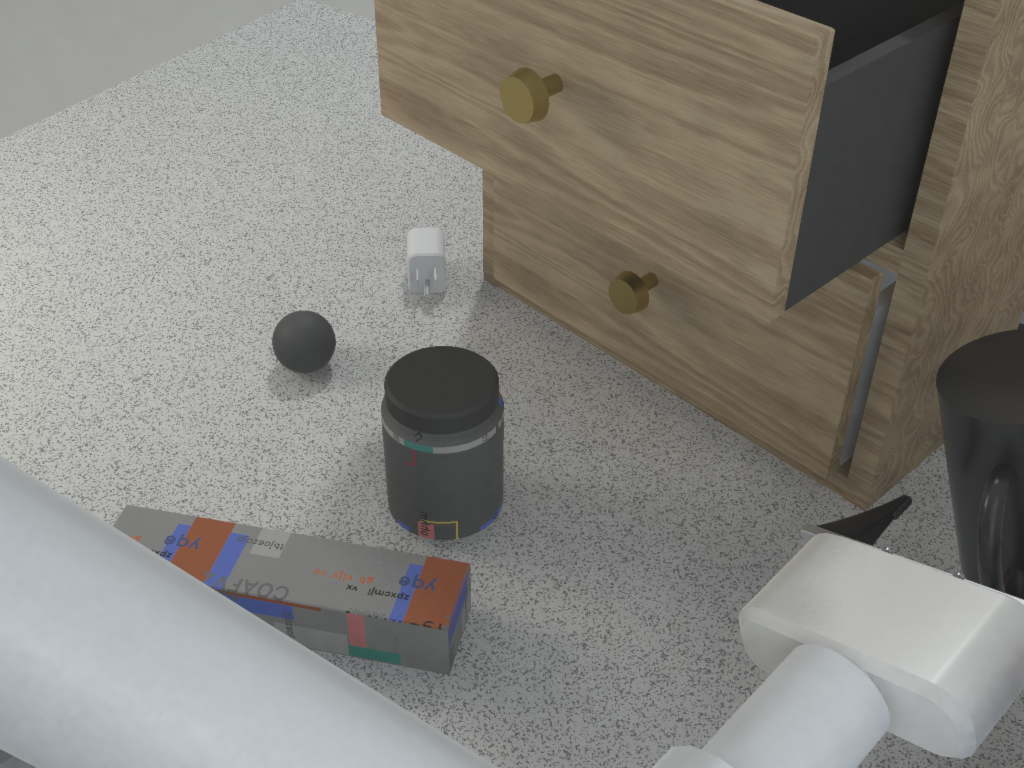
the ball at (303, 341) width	42 mm
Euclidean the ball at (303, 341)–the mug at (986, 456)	448 mm
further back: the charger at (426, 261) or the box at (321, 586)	the charger
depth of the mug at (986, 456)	553 mm
